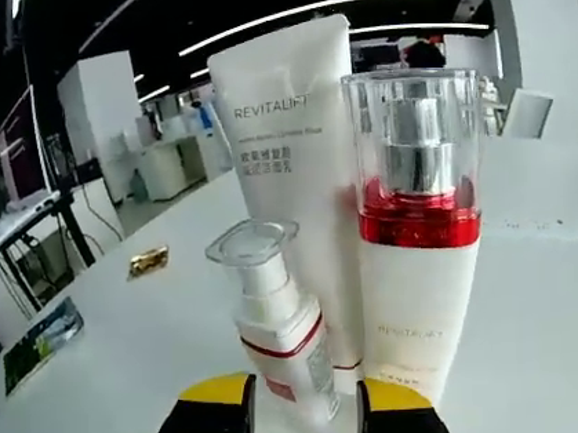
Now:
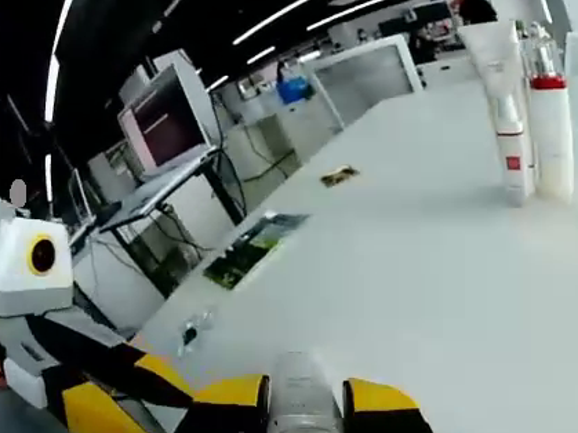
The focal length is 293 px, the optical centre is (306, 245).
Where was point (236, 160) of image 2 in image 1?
[149, 179]
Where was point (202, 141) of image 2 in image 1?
[44, 186]
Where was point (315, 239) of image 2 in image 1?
[71, 367]
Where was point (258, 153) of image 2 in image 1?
[172, 174]
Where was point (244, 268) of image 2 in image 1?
[20, 374]
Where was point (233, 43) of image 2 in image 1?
[179, 54]
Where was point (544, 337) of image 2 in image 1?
out of view
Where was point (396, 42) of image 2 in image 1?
hidden
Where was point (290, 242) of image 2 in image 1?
[62, 354]
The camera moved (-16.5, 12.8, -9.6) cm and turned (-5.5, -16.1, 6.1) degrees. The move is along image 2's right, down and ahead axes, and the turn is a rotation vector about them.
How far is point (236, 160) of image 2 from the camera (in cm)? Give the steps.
Match in image 1: (149, 179)
Lens distortion: too large to triangulate
Depth by eye ≈ 369.9 cm
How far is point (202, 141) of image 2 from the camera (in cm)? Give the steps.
Match in image 1: (44, 186)
Lens distortion: too large to triangulate
Depth by eye ≈ 61.5 cm
